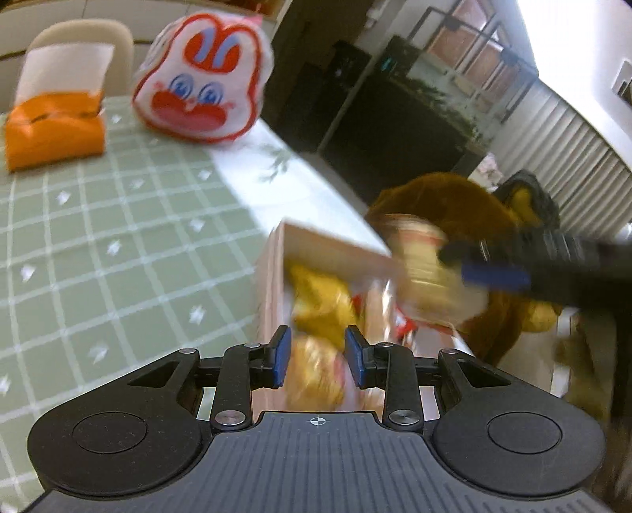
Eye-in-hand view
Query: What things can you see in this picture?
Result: I can see a black gripper, a box of shiny packets, a green checked tablecloth, an orange tissue pack, a rabbit-face item, a chair back and a fish tank-like glass case.
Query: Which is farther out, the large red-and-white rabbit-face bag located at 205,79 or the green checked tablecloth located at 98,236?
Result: large red-and-white rabbit-face bag
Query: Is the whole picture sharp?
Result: No, the background is rather blurry.
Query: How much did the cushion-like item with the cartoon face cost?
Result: The photo doesn't show a price, so I can't tell what it cost.
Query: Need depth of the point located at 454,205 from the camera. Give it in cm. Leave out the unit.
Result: 65.4
